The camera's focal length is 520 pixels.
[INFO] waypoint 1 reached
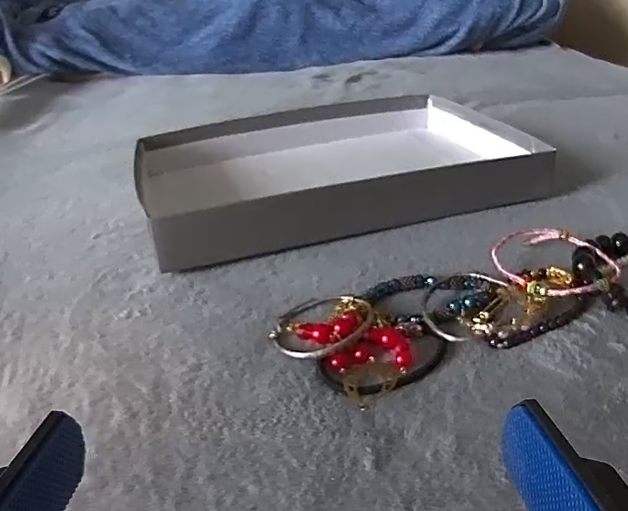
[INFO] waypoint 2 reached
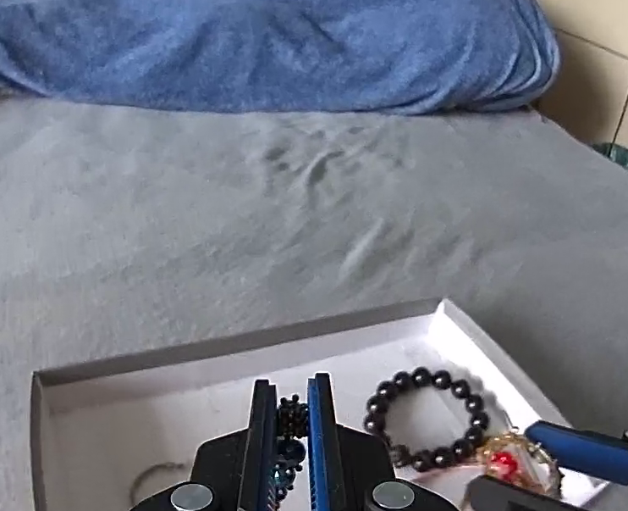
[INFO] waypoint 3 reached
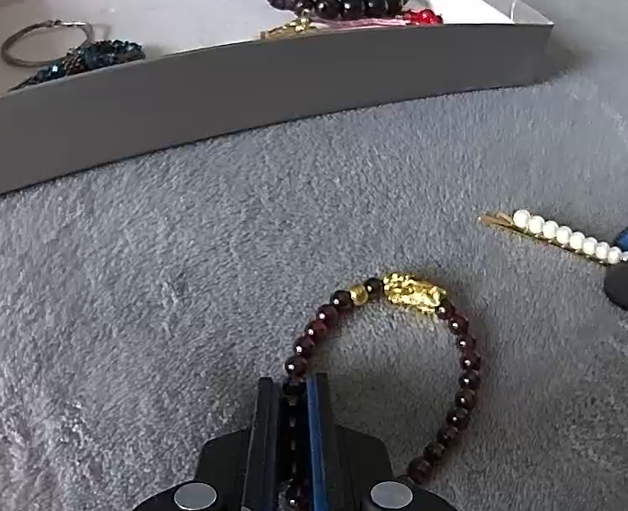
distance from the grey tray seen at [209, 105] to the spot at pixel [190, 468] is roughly 112 mm
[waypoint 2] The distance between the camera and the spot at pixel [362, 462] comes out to 94 mm.
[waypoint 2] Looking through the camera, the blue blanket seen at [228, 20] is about 815 mm away.
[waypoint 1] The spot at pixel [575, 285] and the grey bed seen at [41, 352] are 281 mm apart.
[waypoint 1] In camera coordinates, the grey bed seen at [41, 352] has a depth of 234 mm.
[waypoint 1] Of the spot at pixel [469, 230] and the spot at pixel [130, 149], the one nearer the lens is the spot at pixel [469, 230].
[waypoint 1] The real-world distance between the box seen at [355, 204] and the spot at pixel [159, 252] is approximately 116 mm.
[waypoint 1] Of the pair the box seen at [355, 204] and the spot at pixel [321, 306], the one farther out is the box seen at [355, 204].
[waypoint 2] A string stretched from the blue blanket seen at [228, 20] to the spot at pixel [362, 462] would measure 857 mm.
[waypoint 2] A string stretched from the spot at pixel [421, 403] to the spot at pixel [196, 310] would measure 179 mm.
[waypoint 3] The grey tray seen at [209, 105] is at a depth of 163 mm.
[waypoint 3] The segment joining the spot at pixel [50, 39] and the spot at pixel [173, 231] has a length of 150 mm.
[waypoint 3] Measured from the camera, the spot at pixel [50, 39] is 216 mm away.
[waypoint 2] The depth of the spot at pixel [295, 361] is 340 mm.
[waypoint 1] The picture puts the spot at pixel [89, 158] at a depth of 507 mm.
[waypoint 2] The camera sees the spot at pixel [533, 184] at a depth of 724 mm.
